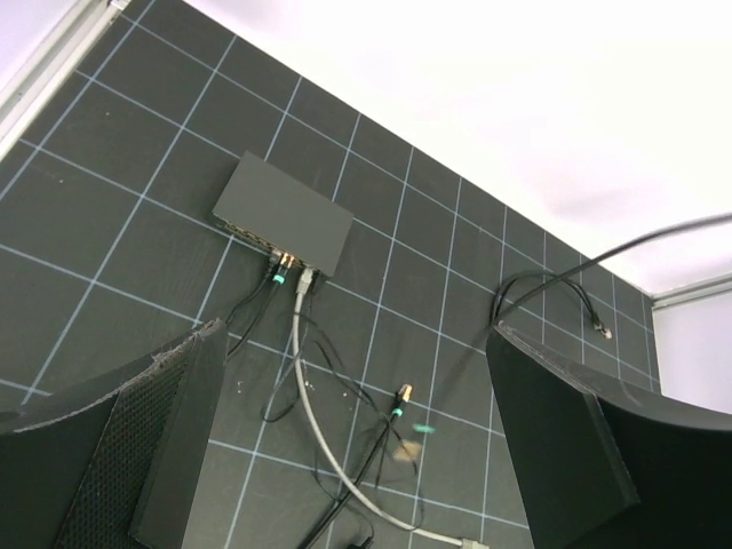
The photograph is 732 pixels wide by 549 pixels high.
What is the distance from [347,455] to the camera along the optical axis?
0.507 meters

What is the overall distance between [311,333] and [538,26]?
472mm

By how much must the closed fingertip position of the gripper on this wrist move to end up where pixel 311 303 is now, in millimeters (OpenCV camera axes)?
(-64, 14, 398)

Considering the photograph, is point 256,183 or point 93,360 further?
point 256,183

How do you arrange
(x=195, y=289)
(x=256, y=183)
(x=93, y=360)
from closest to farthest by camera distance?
(x=93, y=360) → (x=195, y=289) → (x=256, y=183)

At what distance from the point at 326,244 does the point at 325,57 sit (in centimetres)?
29.1

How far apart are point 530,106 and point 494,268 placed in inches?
10.00

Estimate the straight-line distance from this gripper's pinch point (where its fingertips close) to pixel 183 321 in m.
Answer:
0.365

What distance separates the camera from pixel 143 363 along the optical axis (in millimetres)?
105

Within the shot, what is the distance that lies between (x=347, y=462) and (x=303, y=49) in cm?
55.8

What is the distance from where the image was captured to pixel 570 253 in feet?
2.885

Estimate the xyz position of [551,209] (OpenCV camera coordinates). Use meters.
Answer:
(0.342, -0.124, 0.830)

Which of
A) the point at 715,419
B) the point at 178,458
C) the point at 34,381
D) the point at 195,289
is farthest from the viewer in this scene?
the point at 195,289

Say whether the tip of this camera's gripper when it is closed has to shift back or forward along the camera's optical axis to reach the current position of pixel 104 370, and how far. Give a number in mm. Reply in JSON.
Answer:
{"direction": "forward", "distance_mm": 263}

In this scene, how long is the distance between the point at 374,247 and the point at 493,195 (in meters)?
0.306

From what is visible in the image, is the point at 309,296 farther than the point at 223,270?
Yes

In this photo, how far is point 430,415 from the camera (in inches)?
22.97

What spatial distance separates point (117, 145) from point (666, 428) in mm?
554

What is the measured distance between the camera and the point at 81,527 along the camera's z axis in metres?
0.072

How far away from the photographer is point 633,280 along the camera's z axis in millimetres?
963

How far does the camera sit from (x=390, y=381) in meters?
0.570

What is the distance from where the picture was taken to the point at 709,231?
0.808m

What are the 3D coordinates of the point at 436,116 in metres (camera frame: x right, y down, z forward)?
(0.108, -0.251, 0.698)

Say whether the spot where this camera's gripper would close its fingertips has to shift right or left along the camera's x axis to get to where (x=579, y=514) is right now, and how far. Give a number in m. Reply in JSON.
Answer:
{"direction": "right", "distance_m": 0.046}

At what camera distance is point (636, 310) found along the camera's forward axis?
0.944m

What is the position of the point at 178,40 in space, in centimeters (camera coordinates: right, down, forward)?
(-24.4, -30.6, 57.6)

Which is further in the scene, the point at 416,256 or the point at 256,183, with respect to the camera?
the point at 416,256
